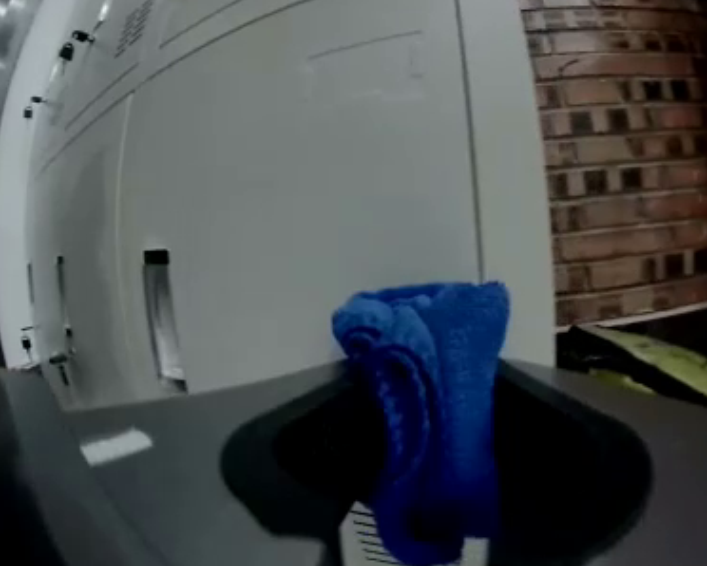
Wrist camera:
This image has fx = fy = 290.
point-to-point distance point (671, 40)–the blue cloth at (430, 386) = 81.2 cm
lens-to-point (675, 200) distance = 31.1 cm
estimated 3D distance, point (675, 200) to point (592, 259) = 21.8 cm
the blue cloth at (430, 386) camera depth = 8.9 cm
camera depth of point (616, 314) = 41.0 cm
